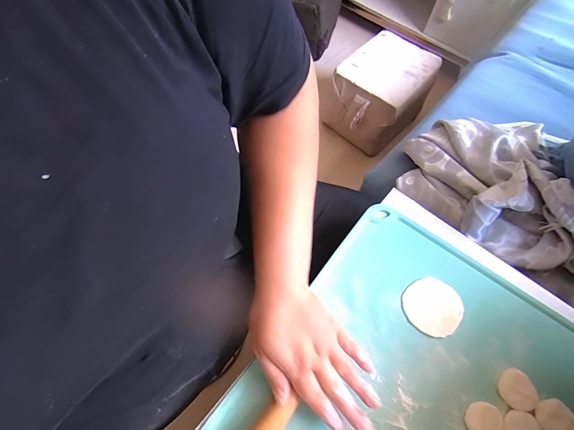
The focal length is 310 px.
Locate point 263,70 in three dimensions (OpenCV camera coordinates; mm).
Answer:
(-19, -117, 253)

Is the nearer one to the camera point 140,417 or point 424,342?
point 140,417

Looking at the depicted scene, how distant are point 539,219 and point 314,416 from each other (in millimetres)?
481

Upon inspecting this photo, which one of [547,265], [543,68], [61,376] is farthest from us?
[543,68]

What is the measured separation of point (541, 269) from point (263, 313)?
0.460 metres

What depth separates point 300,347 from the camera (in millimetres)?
299

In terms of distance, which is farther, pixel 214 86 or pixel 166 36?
pixel 214 86

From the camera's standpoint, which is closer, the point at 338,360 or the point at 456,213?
the point at 338,360

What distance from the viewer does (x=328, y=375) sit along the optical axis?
302mm

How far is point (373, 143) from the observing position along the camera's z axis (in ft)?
3.760

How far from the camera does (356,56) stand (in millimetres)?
1139

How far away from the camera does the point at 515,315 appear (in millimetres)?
381

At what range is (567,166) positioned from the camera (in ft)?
1.984

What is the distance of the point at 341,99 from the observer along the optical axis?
3.598 feet

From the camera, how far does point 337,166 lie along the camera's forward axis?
1243mm

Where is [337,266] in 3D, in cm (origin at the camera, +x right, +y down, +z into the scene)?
(6.3, 6.4, 39.7)

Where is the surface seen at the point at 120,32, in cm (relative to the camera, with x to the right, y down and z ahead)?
(-7.7, -8.4, 14.5)

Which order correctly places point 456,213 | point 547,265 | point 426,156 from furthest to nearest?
point 426,156 → point 456,213 → point 547,265

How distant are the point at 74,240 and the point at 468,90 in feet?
3.228

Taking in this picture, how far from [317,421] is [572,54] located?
1.115m

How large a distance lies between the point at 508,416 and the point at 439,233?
0.696ft

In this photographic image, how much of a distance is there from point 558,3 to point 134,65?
133.1 cm

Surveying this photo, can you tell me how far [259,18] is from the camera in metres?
0.219
